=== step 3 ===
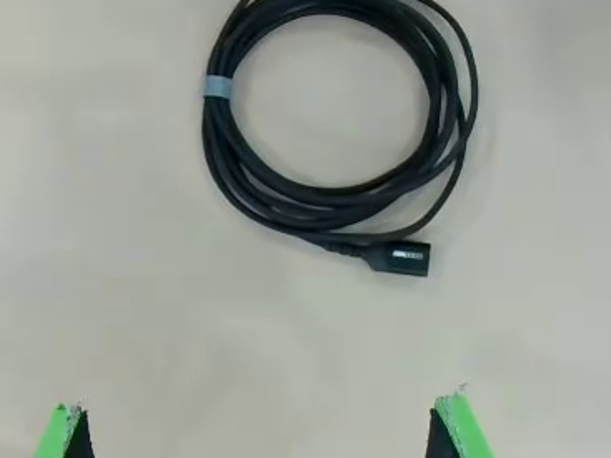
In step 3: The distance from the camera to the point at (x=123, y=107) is 32.4 cm.
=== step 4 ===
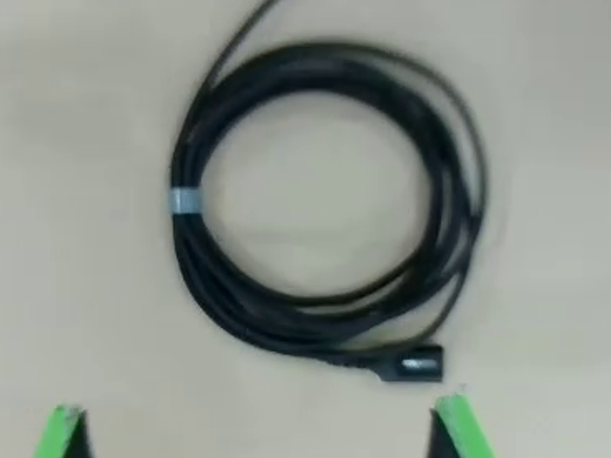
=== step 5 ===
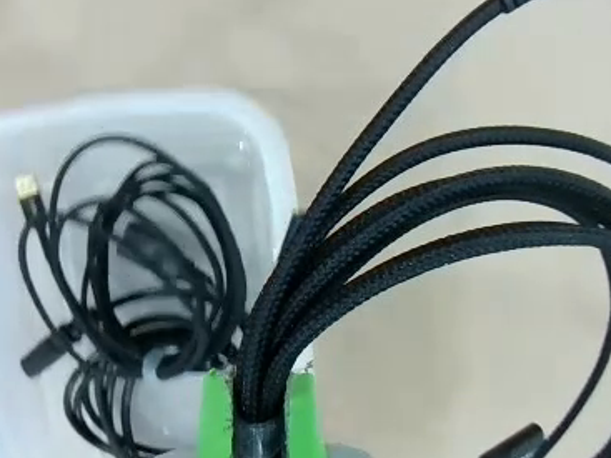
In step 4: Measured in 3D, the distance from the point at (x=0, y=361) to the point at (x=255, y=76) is 19.7 cm.
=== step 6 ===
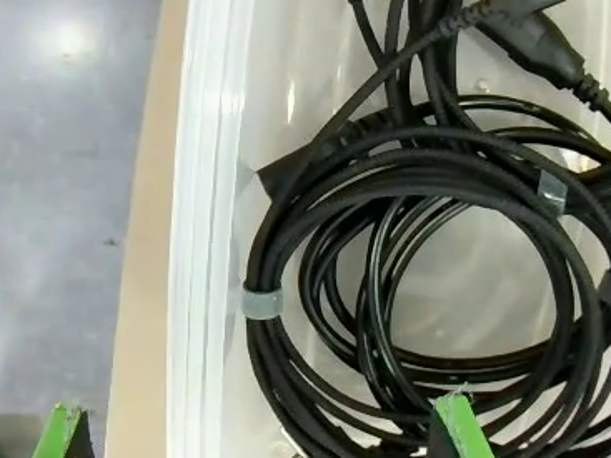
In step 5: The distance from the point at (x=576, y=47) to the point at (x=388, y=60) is 12.2 cm.
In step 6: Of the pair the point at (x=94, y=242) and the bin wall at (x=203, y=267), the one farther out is the point at (x=94, y=242).
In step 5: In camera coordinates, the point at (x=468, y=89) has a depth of 35.1 cm.
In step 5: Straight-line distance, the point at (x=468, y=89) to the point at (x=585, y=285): 15.0 cm.
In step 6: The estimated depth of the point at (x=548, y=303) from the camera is 26.9 cm.
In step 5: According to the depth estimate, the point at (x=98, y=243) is 34.5 cm from the camera.
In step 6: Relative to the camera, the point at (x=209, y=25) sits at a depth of 14.1 cm.
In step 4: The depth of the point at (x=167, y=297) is 28.3 cm.
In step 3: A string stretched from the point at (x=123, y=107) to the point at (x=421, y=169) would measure 16.6 cm.
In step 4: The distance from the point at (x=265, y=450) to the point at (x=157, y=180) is 14.3 cm.
